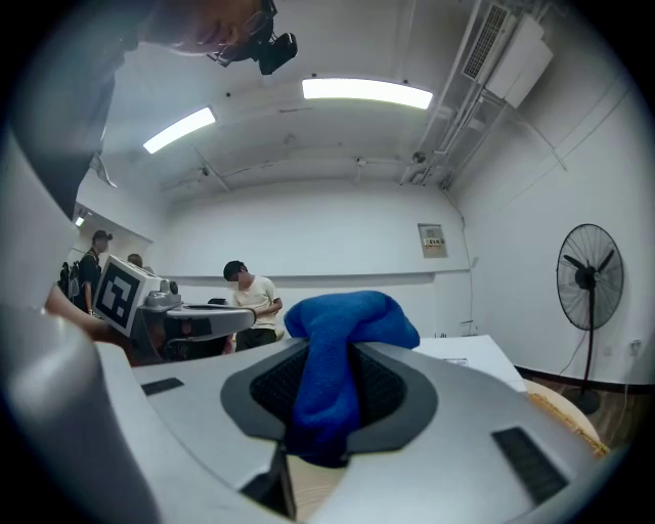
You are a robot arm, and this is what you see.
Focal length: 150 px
Find the depth of pixel (209,276). Answer in a sentence.
The camera is separated from pixel (209,276) by 6.9 feet.

Measure the straight-line distance from pixel (346,281) to pixel (470,237). Answer in a sentence.
The direct distance between pixel (346,281) and pixel (470,237) works out to 6.9 feet.

Say the depth of pixel (273,276). Answer in a sentence.
Relative to the camera, pixel (273,276) sits at a depth of 6.9 feet.

Checking: how far is pixel (346,281) from my camera right now? Answer in a sentence.
Judging by eye, pixel (346,281) is 6.8 feet from the camera.

I need to know if pixel (291,249) is closer than 10 feet to the camera. True or false?
true

Does pixel (281,333) sit beyond the 9 feet mark from the camera? True or false?
false

i need the depth for pixel (470,237)
Answer in a sentence.
Pixel (470,237) appears at a camera distance of 6.4 feet.

how far apart pixel (273,276) and pixel (281,333)
Answer in a sentence.
Pixel (273,276) and pixel (281,333) are 2.6 feet apart.

